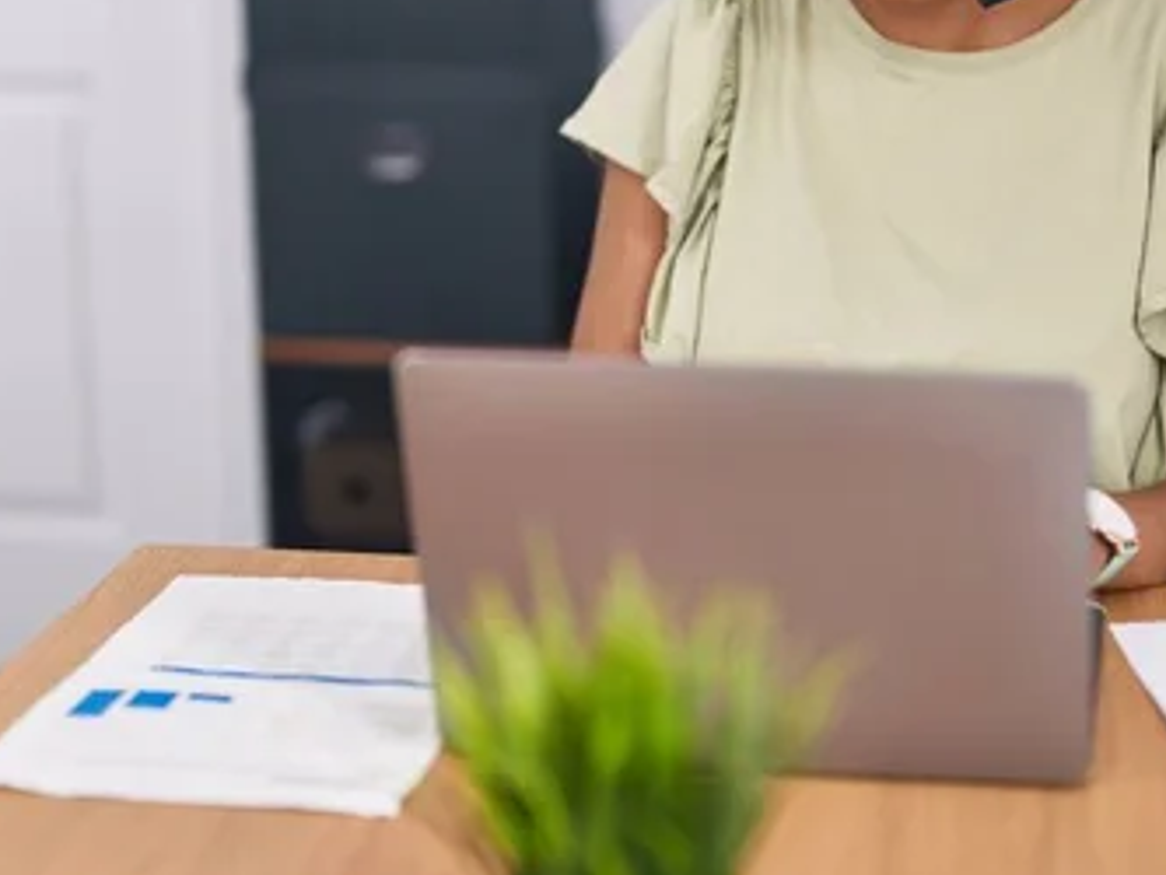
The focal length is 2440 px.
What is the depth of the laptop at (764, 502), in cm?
104.4
